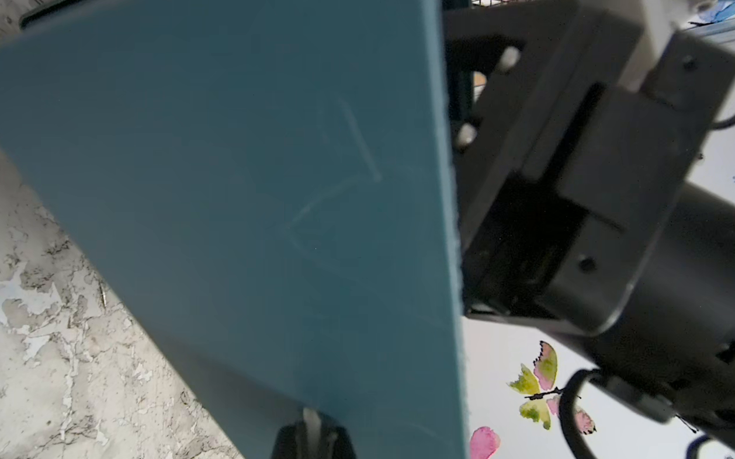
Estimate the distance from the camera to the spot at (345, 40). Report lengths in centimetres. Format: JSON Answer: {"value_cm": 4.7}
The spot at (320, 47) is how far from the camera? Report lengths in centimetres. Format: JSON Answer: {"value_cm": 4.7}
is the spot at (225, 12) nearer to camera compared to the spot at (28, 319)
Format: JSON Answer: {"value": true}
How far does the spot at (55, 408) lie from the point of view of this shot? Report lengths in centimetres. Format: JSON Answer: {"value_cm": 19.0}
In this picture, how far from the camera is the spot at (707, 98)? Report lengths in centimetres. Format: JSON Answer: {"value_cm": 9.2}
What depth does the camera see the spot at (345, 413) at? Report lengths in centimetres. Format: JSON Answer: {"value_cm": 8.8}
